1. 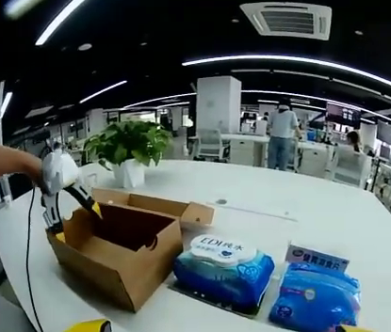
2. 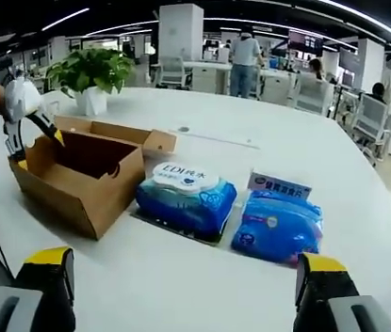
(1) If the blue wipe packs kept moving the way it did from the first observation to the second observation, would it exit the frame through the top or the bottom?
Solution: the top
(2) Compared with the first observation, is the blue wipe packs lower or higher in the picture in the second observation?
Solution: higher
